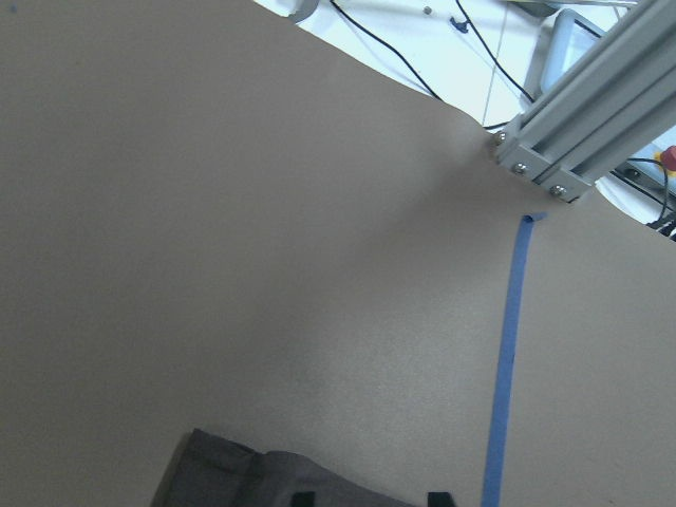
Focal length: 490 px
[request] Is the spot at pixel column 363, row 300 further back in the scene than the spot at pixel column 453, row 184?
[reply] no
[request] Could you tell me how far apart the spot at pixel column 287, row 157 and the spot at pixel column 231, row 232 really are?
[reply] 2.4 inches
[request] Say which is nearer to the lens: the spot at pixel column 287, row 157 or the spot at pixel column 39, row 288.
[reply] the spot at pixel column 39, row 288
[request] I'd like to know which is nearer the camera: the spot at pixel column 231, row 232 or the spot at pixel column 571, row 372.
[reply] the spot at pixel column 231, row 232
